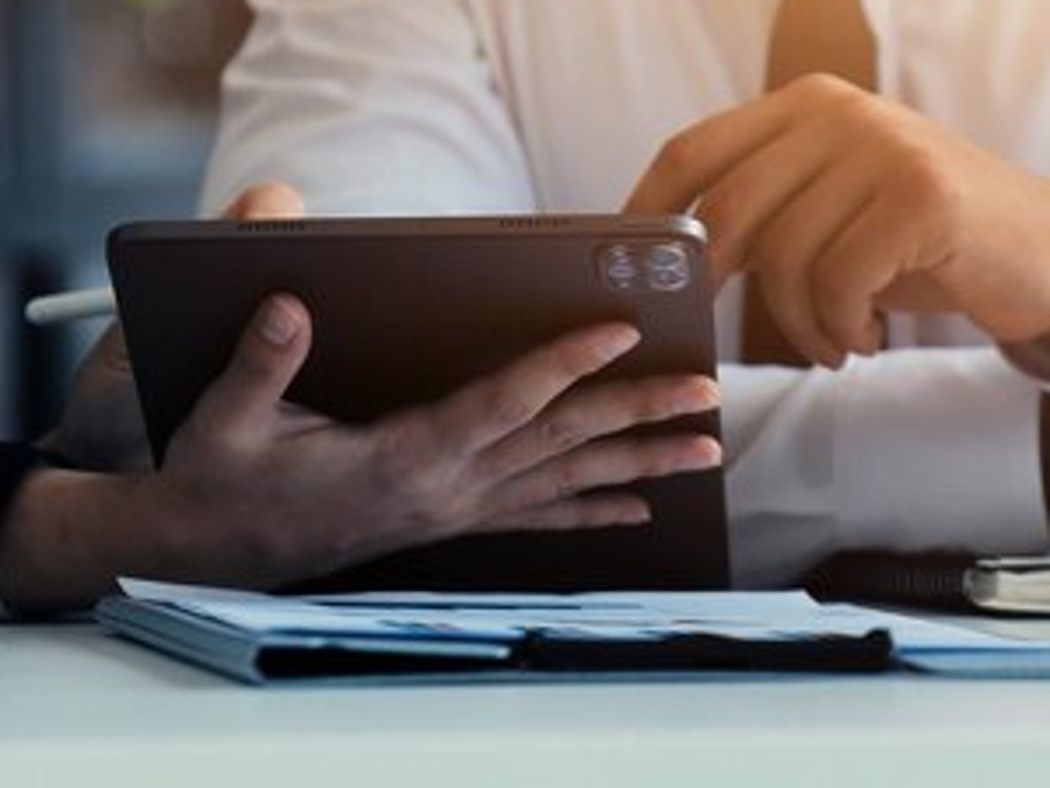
- Distance of the blue document near <572, 635> relative to the tablet near <432, 348>?
A) 0.04 m
B) 0.20 m
C) 0.09 m
- B
- For this photo, is the tablet near <432, 348> or the blue document near <572, 635> closer to the camera?
A) the blue document
B) the tablet
- A
